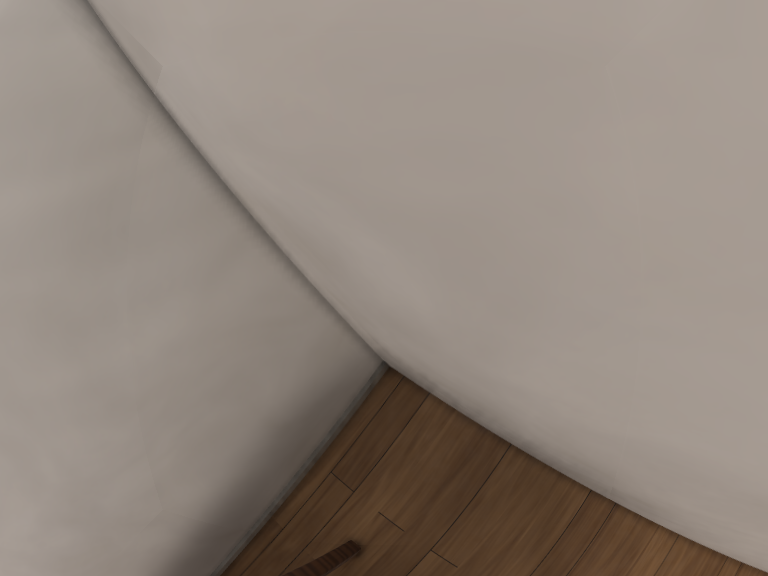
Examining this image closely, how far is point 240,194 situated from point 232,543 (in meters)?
1.455

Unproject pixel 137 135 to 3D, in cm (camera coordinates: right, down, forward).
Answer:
(-34.9, -21.6, 33.6)

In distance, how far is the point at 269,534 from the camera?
1108mm

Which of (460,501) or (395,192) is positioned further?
(460,501)

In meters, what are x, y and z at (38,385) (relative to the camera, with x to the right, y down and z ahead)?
(-0.579, 0.163, 0.310)

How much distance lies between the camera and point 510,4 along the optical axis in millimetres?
64

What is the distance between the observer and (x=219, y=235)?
1.740 feet

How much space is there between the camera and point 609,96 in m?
0.069

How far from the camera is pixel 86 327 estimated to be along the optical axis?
37.4 centimetres

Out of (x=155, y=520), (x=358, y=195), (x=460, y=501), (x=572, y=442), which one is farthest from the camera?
(x=460, y=501)

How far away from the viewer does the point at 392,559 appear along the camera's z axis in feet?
3.161

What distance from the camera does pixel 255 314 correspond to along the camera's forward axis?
68.3cm

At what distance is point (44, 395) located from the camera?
0.322 metres

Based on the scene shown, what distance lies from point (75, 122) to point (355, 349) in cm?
100.8

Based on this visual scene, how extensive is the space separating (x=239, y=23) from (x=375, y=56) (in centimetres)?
9.7

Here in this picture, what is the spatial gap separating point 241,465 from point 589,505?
1.246m

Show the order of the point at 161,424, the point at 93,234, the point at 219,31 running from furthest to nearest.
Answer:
the point at 161,424 > the point at 93,234 > the point at 219,31

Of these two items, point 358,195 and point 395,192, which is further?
point 358,195

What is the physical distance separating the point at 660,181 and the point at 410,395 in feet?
4.259

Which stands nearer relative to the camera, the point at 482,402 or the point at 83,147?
the point at 83,147

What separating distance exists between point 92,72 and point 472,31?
0.477 m

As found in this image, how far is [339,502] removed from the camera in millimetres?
1131

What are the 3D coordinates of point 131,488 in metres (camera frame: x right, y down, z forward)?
(-0.626, 0.497, 0.532)
